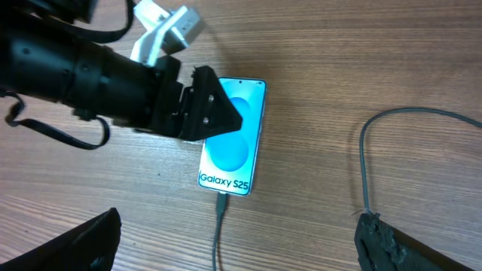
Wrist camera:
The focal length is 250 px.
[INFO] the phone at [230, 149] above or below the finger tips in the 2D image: above
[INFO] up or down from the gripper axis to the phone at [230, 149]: down
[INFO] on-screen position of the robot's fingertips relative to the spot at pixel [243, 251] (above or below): above
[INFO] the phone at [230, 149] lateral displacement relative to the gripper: left: 0.5 in
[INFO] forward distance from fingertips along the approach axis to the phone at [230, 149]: 8.0 in
